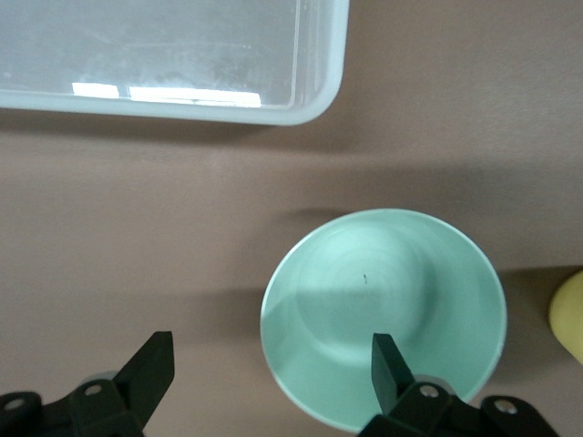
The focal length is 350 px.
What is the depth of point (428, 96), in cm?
19.6
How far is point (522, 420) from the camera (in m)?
0.09
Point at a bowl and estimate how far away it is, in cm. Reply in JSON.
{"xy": [383, 299], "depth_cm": 21.7}
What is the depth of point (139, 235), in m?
0.21
